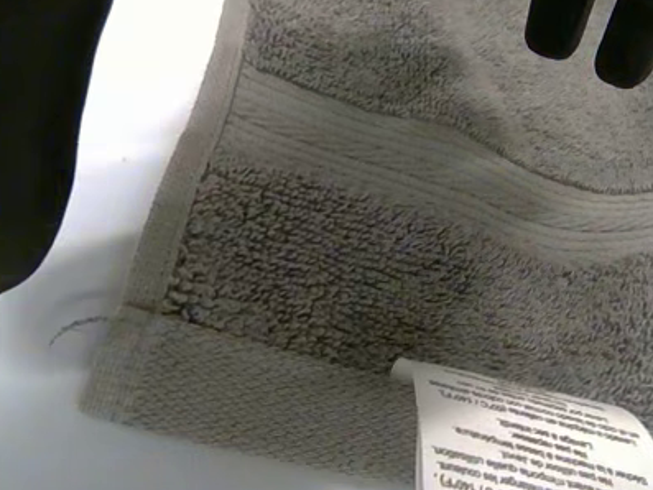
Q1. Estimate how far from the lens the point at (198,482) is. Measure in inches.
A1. 6.7

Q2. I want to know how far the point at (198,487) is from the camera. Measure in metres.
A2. 0.170

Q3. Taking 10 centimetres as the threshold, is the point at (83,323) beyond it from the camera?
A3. yes

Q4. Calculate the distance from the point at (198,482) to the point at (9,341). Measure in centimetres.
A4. 6.2

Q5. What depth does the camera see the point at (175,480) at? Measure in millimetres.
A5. 170

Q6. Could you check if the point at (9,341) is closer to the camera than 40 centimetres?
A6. yes

